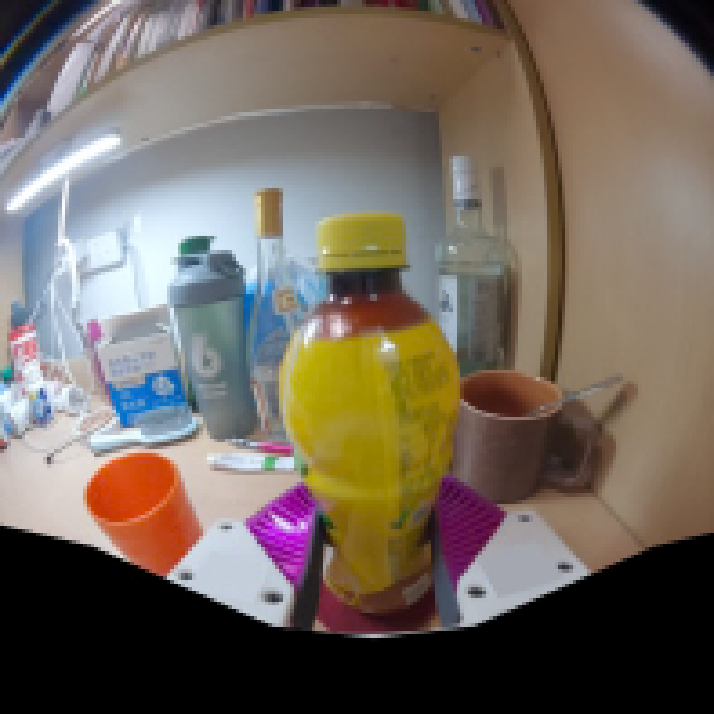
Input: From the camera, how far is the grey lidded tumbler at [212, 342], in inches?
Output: 12.6 in.
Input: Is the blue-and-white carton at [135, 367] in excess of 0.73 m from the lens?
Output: No.
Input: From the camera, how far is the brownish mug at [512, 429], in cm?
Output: 20.0 cm.
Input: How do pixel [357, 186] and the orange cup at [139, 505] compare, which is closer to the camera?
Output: The orange cup at [139, 505].
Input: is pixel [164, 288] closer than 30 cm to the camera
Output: No.
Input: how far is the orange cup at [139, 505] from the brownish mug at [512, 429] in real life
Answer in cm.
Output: 28.7 cm.
